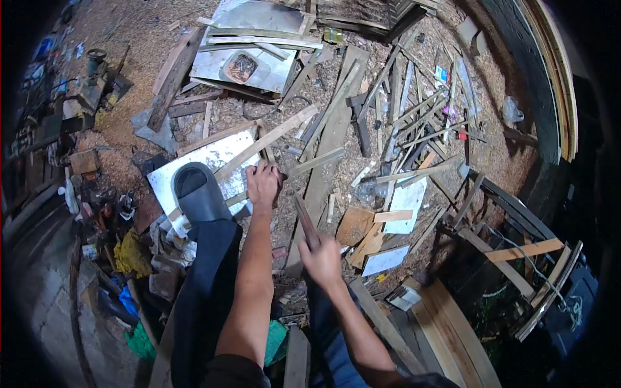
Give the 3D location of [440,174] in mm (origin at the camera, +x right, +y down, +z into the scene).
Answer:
(753, -112, 923)

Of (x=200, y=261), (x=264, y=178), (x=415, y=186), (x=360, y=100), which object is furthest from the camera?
(x=415, y=186)

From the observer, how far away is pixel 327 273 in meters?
0.341

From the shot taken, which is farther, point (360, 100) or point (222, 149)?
point (360, 100)

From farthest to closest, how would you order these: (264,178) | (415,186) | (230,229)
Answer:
1. (415,186)
2. (264,178)
3. (230,229)

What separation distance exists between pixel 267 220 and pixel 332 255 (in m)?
0.167

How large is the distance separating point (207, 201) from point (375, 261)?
99.4 centimetres

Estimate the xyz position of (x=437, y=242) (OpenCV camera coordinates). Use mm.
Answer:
(950, 349, 1184)

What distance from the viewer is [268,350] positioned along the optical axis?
1.143m

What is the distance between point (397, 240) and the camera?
112.0 cm

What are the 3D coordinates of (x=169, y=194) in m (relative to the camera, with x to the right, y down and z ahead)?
(-0.389, 0.000, 0.472)

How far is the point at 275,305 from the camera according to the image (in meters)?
1.161

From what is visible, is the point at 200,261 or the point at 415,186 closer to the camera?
the point at 200,261

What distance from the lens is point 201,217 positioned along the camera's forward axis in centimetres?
42.6

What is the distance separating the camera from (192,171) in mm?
418

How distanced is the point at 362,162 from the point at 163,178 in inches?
31.26

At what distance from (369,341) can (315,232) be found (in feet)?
0.788

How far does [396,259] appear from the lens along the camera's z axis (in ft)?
3.765

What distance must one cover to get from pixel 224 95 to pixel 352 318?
32.69 inches

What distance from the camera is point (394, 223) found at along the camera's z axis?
0.983 m

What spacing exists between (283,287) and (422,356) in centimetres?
128.3

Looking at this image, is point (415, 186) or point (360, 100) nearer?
point (360, 100)

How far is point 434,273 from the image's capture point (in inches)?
50.41
